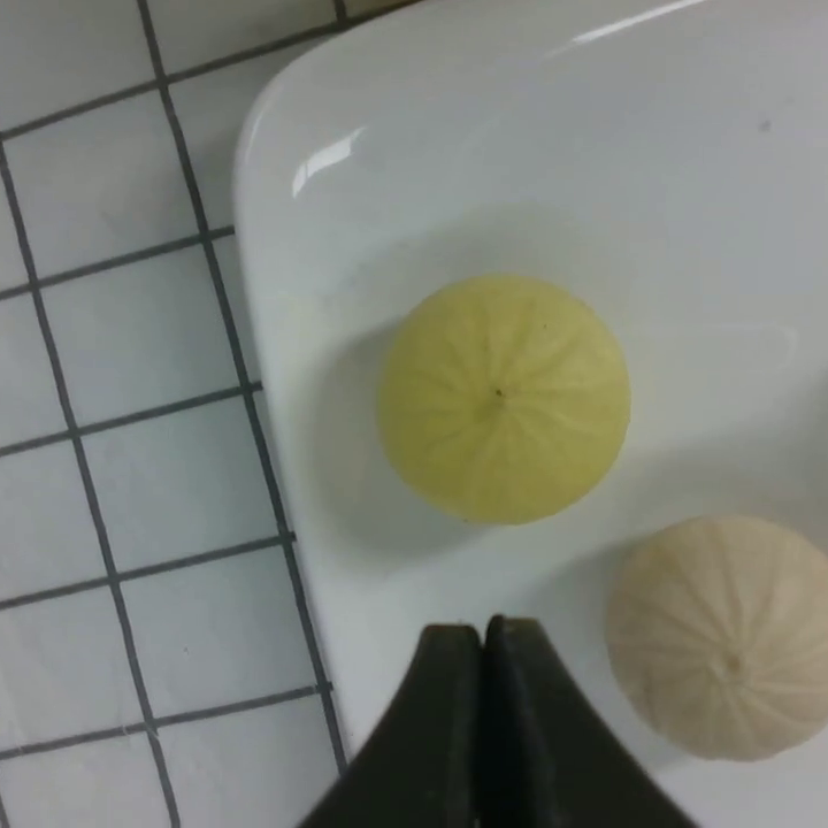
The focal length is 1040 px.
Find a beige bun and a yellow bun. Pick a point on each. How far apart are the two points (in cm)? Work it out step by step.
Beige bun: at (733, 635), depth ≈ 20.0 cm
Yellow bun: at (503, 398), depth ≈ 20.5 cm
Offset across the image ≈ 6.3 cm
Depth offset = 20.5 − 20.0 = 0.5 cm
Straight-line distance = √(offset across the image² + depth offset²) = √(6.3² + 0.5²) = 6.3 cm
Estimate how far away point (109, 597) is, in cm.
27.1
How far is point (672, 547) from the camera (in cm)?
21.4
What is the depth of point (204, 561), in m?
0.267
